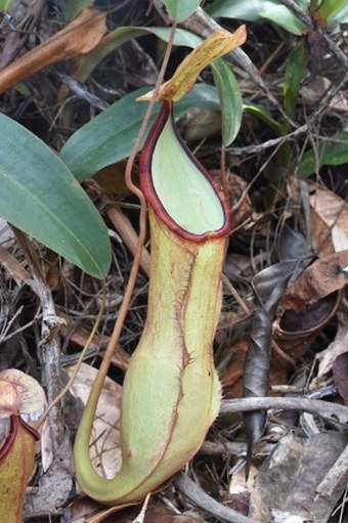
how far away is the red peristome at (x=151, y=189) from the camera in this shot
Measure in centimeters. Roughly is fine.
about 42 cm

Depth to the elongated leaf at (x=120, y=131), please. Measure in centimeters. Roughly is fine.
about 49 cm

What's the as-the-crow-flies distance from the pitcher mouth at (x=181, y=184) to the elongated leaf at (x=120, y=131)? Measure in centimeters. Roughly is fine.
about 7 cm

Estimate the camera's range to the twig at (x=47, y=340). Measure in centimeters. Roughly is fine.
about 45 cm

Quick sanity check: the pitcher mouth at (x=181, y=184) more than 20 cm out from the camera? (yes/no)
yes

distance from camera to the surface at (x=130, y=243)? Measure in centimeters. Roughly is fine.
about 51 cm

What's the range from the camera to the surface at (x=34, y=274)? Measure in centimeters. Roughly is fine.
about 47 cm

